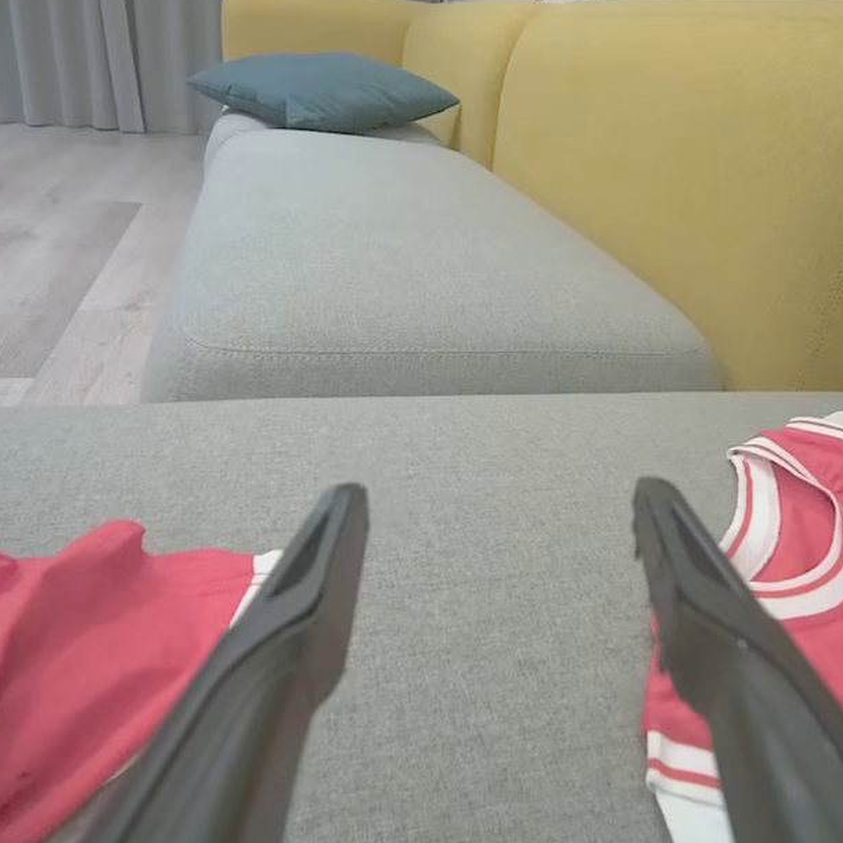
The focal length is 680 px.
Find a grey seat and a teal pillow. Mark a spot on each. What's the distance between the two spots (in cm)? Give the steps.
Grey seat: pixel (474, 799), depth ≈ 20.0 cm
Teal pillow: pixel (332, 90), depth ≈ 149.0 cm
Difference in the image plane ≈ 96.3 cm
Depth difference = 149.0 − 20.0 = 129.0 cm
Distance = √(difference in the image plane² + depth difference²) = √(96.3² + 129.0²) = 161.0 cm
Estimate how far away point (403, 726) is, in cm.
21.7
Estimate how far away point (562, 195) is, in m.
1.181
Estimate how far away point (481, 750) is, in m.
0.213
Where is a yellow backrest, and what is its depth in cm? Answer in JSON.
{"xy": [824, 155], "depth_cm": 61.9}
